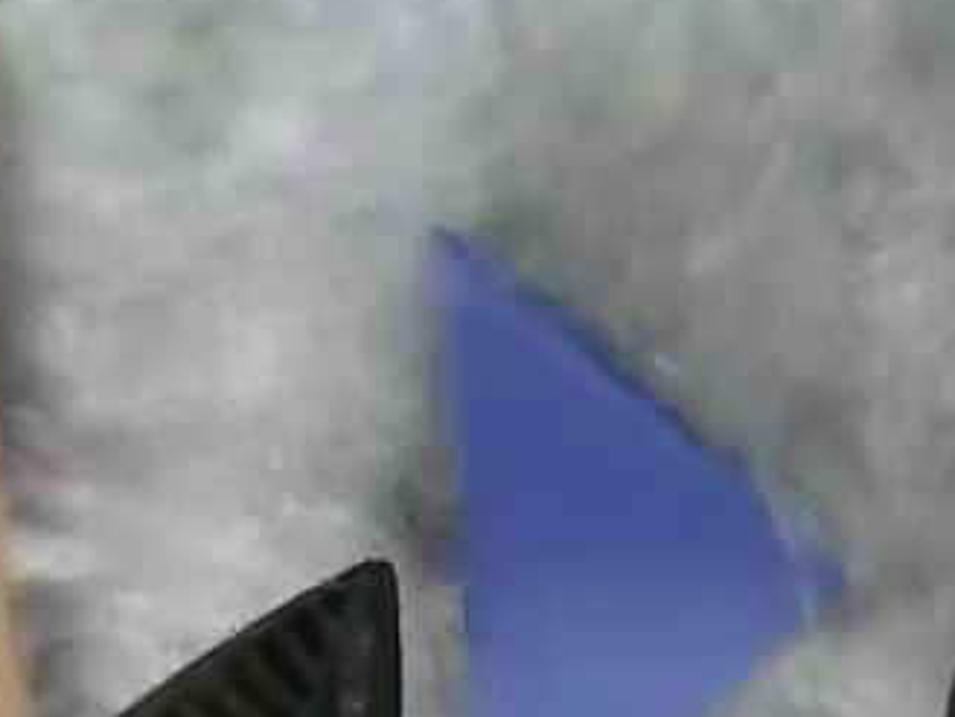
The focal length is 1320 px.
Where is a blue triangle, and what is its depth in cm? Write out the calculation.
Location: (633, 581)
Edges: (461, 569), (812, 537)
Size in pixels = sqrt((812 - 461)^2 + (569 - 537)^2) = 352 px
Real size: about 3.0 cm
Distance from the camera = focal length * real size / size in pixels = 1320 * 3.0 / 352 = 11.2 cm
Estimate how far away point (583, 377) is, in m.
0.110
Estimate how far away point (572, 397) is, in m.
0.110
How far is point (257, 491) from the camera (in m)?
0.127
